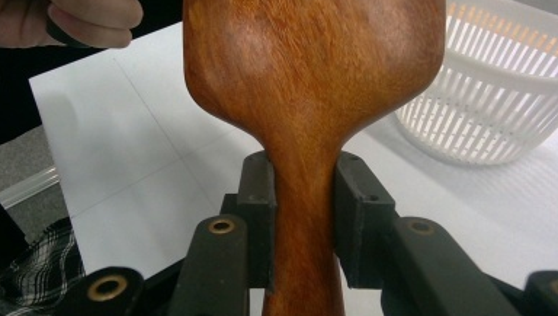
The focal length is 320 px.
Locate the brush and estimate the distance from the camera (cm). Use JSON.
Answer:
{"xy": [313, 74], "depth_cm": 8.4}

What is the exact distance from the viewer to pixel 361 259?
0.076 meters

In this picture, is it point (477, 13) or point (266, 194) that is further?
point (477, 13)

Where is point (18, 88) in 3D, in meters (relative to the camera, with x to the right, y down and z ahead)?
(-0.973, -0.260, 1.147)

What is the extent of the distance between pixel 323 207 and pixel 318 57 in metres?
0.040

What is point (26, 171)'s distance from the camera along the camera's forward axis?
4.039ft

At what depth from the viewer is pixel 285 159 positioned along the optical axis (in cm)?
8.8

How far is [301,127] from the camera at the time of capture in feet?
0.284

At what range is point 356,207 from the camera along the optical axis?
0.073 m

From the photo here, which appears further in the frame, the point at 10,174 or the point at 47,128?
the point at 10,174

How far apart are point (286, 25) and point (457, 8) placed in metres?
0.311

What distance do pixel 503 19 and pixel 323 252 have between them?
0.303m

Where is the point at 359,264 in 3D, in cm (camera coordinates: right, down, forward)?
(1.9, 2.6, 7.6)

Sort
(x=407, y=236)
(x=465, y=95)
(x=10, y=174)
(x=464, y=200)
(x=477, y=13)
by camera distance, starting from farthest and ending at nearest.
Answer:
(x=10, y=174), (x=477, y=13), (x=464, y=200), (x=465, y=95), (x=407, y=236)

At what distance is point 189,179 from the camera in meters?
0.286

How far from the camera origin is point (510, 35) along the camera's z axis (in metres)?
0.277

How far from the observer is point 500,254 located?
0.733 feet

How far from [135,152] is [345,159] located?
0.271 m
